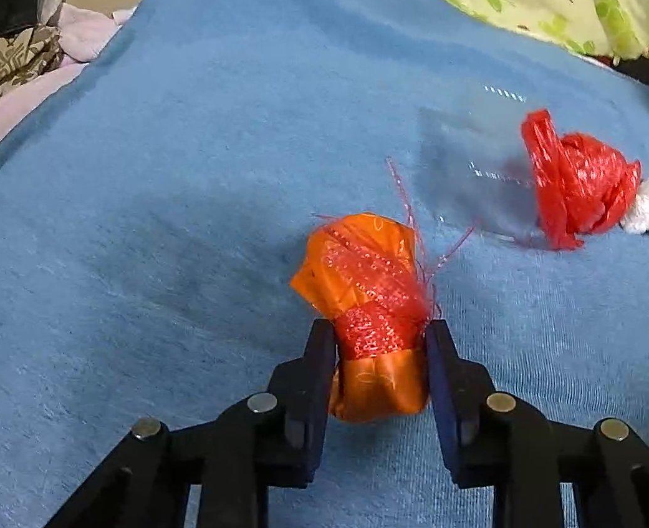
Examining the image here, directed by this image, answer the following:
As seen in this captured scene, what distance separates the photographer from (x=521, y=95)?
0.912 ft

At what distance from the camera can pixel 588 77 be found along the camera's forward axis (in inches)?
13.55

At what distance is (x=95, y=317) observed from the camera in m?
0.15

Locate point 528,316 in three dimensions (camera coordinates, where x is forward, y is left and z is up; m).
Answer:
(0.161, -0.095, -0.026)

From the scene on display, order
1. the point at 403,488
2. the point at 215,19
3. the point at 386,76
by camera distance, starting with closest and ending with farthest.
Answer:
the point at 403,488 → the point at 386,76 → the point at 215,19

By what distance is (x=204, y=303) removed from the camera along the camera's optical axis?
15.7cm

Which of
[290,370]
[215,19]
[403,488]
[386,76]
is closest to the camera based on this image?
[290,370]

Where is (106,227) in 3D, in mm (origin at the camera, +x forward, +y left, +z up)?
(174, 113, 16)

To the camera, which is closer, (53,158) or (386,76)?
(53,158)

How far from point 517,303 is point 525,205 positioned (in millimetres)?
71

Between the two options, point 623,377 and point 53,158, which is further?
point 53,158

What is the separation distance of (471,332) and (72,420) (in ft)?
0.57

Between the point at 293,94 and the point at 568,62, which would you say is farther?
the point at 568,62

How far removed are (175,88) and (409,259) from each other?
0.735ft

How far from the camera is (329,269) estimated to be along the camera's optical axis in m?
0.12

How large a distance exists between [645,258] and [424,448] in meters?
0.19

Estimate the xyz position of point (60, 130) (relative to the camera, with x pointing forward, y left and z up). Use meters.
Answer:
(0.217, 0.196, 0.089)

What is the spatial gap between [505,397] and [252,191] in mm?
156

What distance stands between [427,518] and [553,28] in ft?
2.31

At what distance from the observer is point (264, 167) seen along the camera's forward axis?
0.672ft

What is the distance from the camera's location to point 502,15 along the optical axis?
1.538 feet

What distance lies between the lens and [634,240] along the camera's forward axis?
18.9 centimetres

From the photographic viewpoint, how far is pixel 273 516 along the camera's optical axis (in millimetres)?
111
